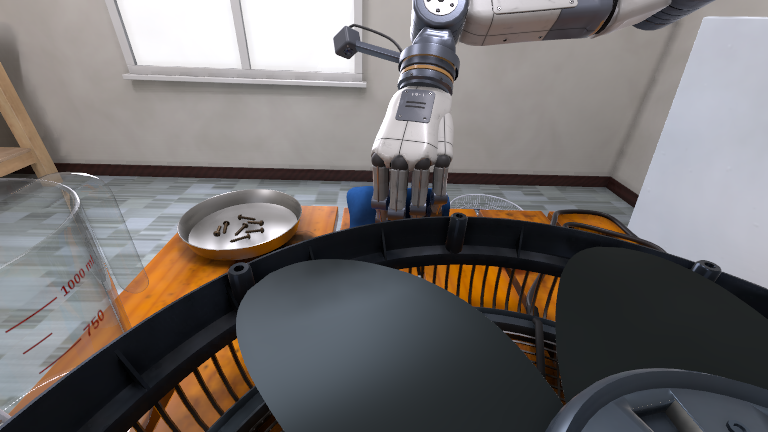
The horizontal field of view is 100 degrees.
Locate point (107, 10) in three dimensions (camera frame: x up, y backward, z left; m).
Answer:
(1.059, -1.667, 1.425)

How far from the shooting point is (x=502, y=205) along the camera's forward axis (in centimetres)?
197.6

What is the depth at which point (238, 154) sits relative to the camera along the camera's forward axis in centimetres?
208.4

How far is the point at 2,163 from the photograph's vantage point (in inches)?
67.47

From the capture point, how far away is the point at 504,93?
1.924 m

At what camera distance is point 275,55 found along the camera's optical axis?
1.785 m

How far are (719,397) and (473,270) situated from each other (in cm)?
19.5

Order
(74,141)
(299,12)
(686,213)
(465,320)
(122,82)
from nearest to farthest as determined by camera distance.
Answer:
1. (465,320)
2. (686,213)
3. (299,12)
4. (122,82)
5. (74,141)

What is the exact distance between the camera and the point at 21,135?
1.807 m

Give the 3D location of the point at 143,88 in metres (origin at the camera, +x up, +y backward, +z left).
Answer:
(0.735, -1.866, 1.387)

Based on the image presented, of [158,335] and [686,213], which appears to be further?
[686,213]

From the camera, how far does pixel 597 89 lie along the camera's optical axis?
1.924 metres

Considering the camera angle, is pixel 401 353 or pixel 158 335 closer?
pixel 401 353

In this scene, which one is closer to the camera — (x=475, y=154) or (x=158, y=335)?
(x=158, y=335)

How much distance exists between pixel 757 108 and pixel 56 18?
2758 mm

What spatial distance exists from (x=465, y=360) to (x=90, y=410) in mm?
172

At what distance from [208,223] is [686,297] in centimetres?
44.2

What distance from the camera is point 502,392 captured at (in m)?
0.113

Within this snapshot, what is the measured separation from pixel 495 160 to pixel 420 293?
216.1 centimetres

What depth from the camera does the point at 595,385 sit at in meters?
0.080

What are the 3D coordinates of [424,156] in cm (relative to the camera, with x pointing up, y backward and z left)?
(5.5, -29.7, -3.7)

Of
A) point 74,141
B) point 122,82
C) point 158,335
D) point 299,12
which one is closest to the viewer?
point 158,335

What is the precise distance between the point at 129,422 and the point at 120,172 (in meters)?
2.562
